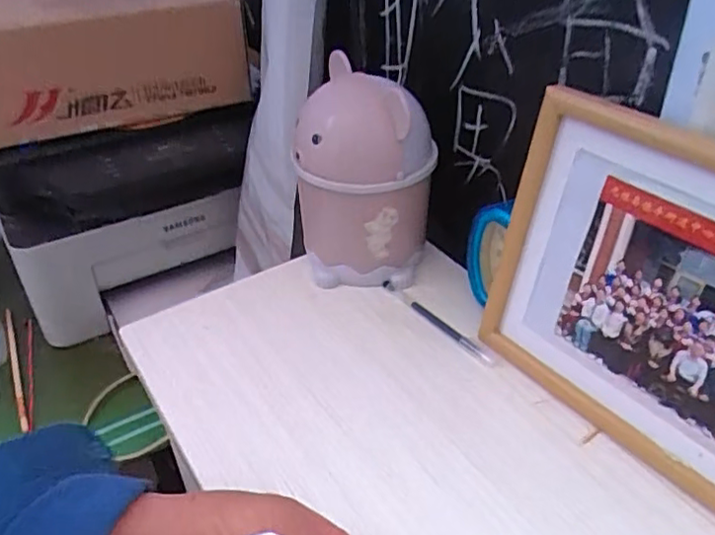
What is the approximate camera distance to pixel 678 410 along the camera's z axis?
45.1 centimetres

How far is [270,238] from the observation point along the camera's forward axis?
0.75m

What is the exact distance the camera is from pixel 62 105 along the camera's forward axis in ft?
2.34

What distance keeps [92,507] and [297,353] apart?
0.866ft

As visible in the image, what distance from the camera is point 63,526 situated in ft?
1.01

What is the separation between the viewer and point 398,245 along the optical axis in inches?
24.18

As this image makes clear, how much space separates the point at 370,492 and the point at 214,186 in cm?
47.0

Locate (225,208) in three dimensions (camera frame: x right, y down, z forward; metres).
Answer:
(-0.173, -0.077, 0.837)

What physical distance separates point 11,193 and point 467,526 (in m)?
0.61

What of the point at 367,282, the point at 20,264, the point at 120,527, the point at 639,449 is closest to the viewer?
the point at 120,527

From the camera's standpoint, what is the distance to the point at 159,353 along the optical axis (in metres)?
0.57

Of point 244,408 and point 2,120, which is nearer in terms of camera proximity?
point 244,408

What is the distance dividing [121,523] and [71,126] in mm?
533

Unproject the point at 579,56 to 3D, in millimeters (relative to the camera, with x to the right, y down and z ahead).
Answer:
(168, -160, 484)

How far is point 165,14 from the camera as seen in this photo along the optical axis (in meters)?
0.70

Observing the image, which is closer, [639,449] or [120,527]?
[120,527]

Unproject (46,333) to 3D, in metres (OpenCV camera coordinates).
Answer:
(-0.402, 0.085, 0.822)

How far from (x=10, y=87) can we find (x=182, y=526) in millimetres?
568

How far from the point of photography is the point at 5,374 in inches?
30.84

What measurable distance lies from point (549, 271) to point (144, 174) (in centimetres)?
48.5

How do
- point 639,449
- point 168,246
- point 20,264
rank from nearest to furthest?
point 639,449 < point 20,264 < point 168,246

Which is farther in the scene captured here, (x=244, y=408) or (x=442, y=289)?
(x=442, y=289)

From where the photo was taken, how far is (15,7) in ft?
2.65
